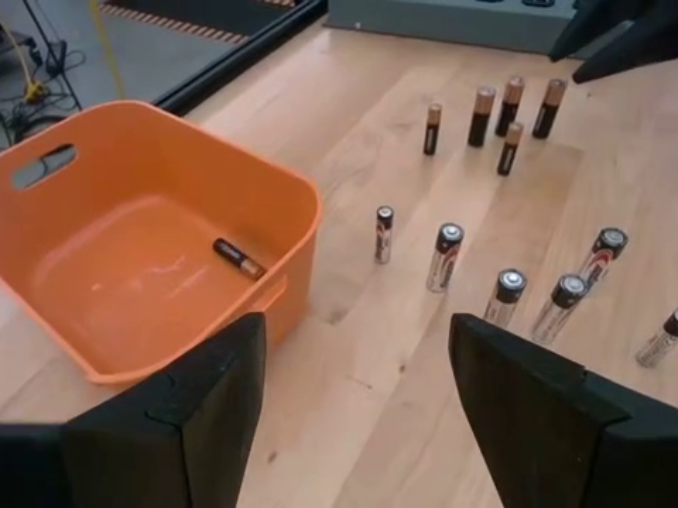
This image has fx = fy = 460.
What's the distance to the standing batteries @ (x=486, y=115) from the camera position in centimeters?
Approximately 37.2 centimetres.
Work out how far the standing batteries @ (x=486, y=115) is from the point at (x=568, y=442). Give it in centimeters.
Close to 34.6 centimetres.
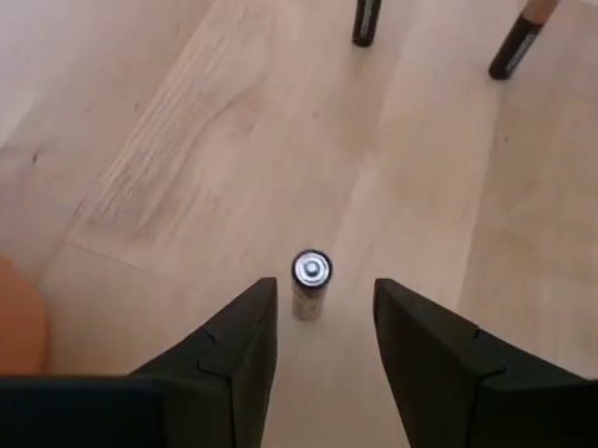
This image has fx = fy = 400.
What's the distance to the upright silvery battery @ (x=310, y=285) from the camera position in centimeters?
Approximately 9.6 centimetres.
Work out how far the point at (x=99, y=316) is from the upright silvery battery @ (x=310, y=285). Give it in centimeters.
Close to 8.1 centimetres.
